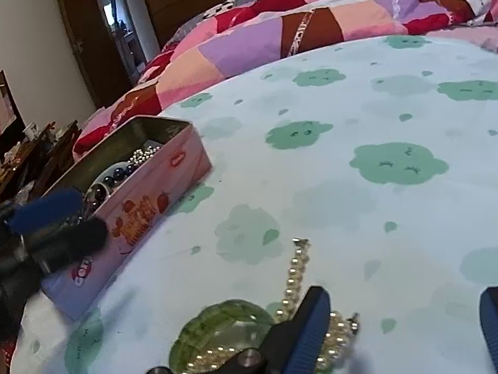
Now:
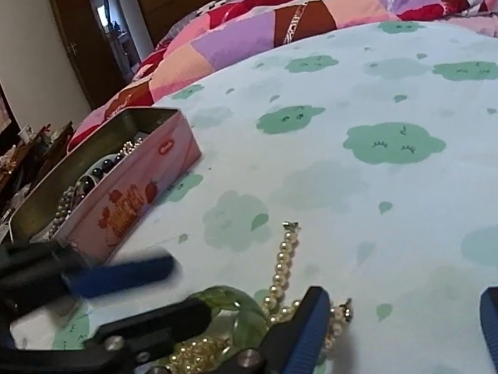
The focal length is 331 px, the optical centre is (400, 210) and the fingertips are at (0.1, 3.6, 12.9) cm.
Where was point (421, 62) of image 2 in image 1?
[426, 80]
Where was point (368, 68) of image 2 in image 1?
[375, 84]
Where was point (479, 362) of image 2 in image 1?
[478, 372]
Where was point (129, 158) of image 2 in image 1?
[141, 170]
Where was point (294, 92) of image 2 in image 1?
[302, 107]
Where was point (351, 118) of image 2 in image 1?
[358, 136]
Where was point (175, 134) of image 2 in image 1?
[186, 147]
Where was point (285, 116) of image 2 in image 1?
[293, 131]
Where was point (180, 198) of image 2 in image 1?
[191, 209]
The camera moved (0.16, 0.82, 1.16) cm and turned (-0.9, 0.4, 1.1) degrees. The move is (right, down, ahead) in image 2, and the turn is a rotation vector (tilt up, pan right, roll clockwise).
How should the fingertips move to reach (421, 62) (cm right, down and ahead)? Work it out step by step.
Match in image 1: (426, 80)
Lens distortion: too large to triangulate
Estimated depth ≈ 30.0 cm
Right of the camera ≈ 2.1 cm
Down from the camera ≈ -14.4 cm
Offset = (right, down, depth) - fingertips = (2.1, -14.4, 30.0) - (0.1, 3.6, 12.9) = (2.0, -18.0, 17.1) cm
Between the fingers? no
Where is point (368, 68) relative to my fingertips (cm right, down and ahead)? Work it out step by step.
Match in image 1: (375, 84)
Lens distortion: too large to triangulate
Estimated depth ≈ 31.0 cm
Right of the camera ≈ -3.2 cm
Down from the camera ≈ -14.3 cm
Offset = (right, down, depth) - fingertips = (-3.2, -14.3, 31.0) - (0.1, 3.6, 12.9) = (-3.3, -17.9, 18.1) cm
Between the fingers? no
